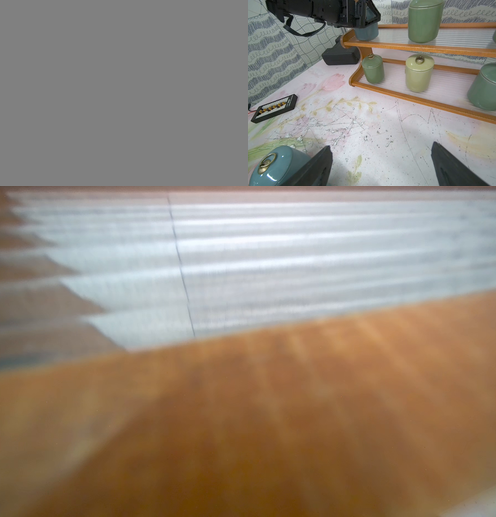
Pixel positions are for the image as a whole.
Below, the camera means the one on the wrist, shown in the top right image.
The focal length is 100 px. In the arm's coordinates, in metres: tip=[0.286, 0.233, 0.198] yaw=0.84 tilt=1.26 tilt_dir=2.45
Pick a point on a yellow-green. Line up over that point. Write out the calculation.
Yellow-green: pixel (419, 73)
Spot straight below the gripper: (393, 182)
Error right in the picture ≈ 0.093 m
Error up in the picture ≈ 0.205 m
Picture right, in the arm's axes = (cos(yaw), sin(yaw)) = (cos(0.84), sin(0.84)) = (0.667, 0.745)
Picture up, in the arm's axes = (-sin(yaw), cos(yaw)) = (-0.745, 0.667)
Move = error right * picture right + error up * picture up = 0.093 * (0.667, 0.745) + 0.205 * (-0.745, 0.667) = (-0.091, 0.206) m
New position = tip + move = (0.286, 0.233) + (-0.091, 0.206) = (0.195, 0.439) m
Length of the move = sqrt((-0.091)^2 + 0.206^2) = 0.225 m
Already lined up (within 0.02 m)? 0.225 >= 0.02, so no
